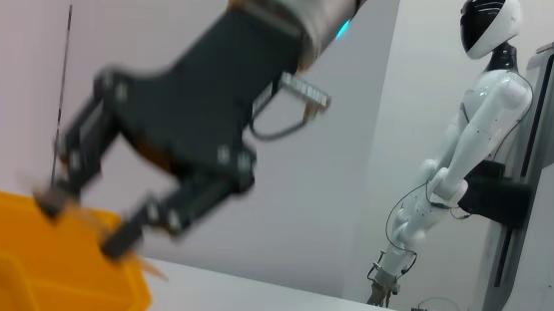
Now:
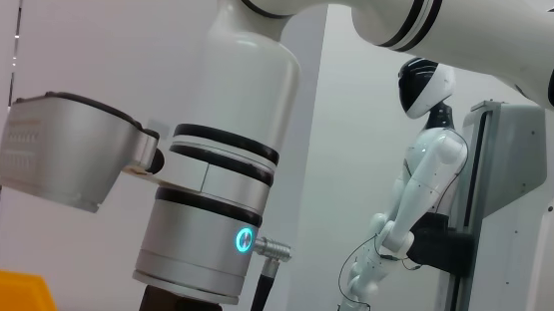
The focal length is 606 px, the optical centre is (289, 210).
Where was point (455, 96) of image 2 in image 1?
[520, 36]
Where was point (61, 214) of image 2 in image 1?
[120, 149]
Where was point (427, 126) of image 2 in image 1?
[489, 67]
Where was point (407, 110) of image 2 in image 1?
[468, 50]
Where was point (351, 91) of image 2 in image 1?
[407, 28]
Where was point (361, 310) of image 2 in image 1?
[407, 258]
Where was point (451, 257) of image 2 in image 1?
[505, 208]
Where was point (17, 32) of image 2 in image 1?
out of view
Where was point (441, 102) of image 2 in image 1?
[506, 42]
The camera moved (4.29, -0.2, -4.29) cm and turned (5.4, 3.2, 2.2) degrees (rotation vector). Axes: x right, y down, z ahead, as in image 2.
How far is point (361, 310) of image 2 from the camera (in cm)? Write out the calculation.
Same point in image 1: (407, 258)
Lens distortion: small
Corrected for the turn = (407, 258) rotated by (-5.4, -3.2, -2.2) degrees = (376, 311)
Parallax in x = 376 − 361 = 15 px
Pixels from centre = 376 − 289 = 87 px
Depth = (focal length × move right − pixels from centre × move ahead) ÷ parallax = (606 × 4.29 − 87 × (-4.29)) ÷ 15 = (2599.74 − (-373.23)) ÷ 15 = 2972.97 ÷ 15 = 198.2 cm
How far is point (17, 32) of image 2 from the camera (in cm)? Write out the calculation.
Same point in image 1: out of view, so can't triangulate
Depth by eye ≈ 79.5 cm
